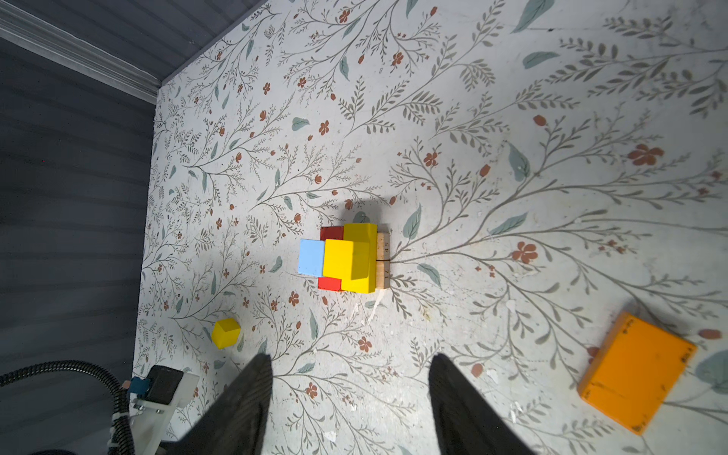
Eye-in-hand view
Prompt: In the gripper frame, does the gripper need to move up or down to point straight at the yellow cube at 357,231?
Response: down

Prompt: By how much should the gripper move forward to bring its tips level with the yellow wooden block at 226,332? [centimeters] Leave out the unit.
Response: 18.3

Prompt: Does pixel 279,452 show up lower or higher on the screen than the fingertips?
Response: lower

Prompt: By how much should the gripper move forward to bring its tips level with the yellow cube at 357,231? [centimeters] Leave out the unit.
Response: 15.0

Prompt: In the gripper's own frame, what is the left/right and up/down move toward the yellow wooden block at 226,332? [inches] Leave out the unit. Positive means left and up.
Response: 6.5, -7.5

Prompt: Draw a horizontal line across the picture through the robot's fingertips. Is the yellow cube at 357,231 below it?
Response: no

